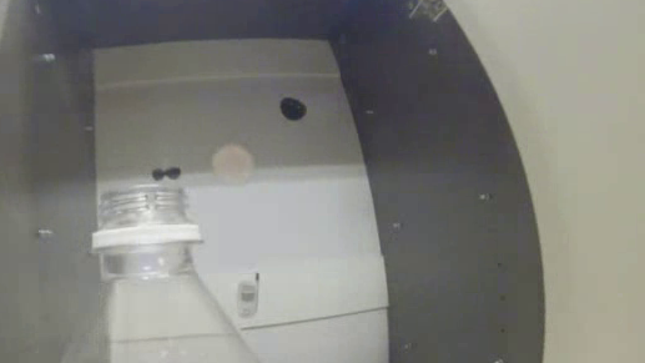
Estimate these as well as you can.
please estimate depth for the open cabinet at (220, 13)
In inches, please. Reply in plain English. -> The open cabinet at (220, 13) lies at roughly 20.4 in from the camera.
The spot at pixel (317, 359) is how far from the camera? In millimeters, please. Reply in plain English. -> Relative to the camera, the spot at pixel (317, 359) sits at a depth of 477 mm.
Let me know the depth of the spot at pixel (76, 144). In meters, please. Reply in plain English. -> The estimated depth of the spot at pixel (76, 144) from the camera is 0.373 m.
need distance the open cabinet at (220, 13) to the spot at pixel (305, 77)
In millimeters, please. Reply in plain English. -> As the crow flies, the open cabinet at (220, 13) to the spot at pixel (305, 77) is 174 mm.
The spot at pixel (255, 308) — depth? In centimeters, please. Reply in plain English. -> From where the picture was taken, the spot at pixel (255, 308) is about 47.0 cm away.
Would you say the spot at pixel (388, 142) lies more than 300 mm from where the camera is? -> yes
